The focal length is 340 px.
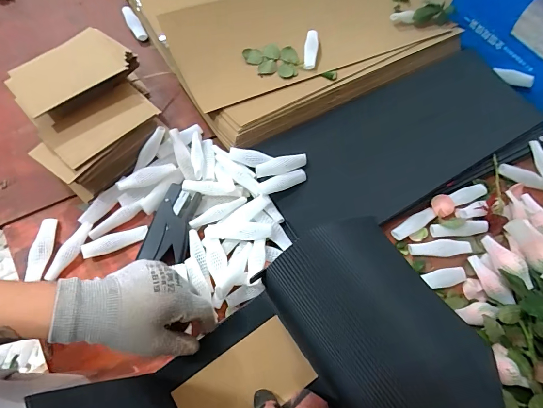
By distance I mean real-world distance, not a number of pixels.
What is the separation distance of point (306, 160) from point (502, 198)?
339 mm

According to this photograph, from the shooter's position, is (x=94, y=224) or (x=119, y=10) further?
(x=119, y=10)

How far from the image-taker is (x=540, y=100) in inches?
26.98

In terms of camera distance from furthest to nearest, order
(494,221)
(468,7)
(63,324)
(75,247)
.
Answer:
(468,7)
(494,221)
(75,247)
(63,324)

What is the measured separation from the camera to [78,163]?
0.456 meters

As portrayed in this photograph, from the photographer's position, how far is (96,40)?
522 millimetres

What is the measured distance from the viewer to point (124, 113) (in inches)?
19.41

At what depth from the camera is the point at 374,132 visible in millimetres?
638

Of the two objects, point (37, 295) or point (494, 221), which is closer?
point (37, 295)

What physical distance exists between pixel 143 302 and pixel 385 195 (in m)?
0.535

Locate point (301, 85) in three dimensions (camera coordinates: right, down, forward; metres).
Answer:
(0.053, -0.208, 0.591)

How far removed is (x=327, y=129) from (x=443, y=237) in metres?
0.262

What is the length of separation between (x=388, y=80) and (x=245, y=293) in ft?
1.587

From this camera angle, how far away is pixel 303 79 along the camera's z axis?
597 mm

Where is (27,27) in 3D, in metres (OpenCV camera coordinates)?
(-0.490, -0.353, 0.673)

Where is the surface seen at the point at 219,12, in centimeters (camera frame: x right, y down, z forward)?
(-10.0, -36.8, 64.5)

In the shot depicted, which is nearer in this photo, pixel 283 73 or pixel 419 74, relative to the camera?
pixel 283 73

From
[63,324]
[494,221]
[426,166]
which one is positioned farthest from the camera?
[426,166]

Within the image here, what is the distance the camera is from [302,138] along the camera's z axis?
584 millimetres

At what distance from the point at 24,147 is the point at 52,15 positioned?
0.351m

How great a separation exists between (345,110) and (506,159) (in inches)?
11.99

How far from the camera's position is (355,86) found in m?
0.615

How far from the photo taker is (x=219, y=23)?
67.5 cm
